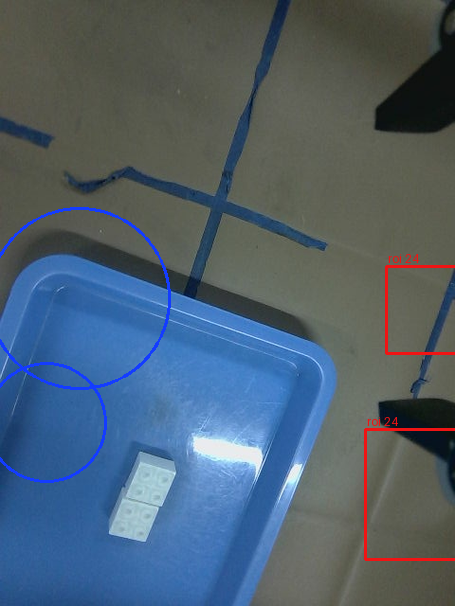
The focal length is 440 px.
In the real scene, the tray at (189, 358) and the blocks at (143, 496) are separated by 4.6 in, point to point.
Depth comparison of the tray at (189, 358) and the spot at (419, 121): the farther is the tray at (189, 358).
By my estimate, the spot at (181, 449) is 15.1 in from the camera.
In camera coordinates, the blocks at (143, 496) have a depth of 14.2 in.
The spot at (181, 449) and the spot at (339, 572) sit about 8.5 in from each other.
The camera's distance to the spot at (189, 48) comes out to 13.4 in.
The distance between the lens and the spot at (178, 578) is 15.8 in.
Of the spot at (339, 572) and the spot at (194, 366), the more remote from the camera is the spot at (339, 572).
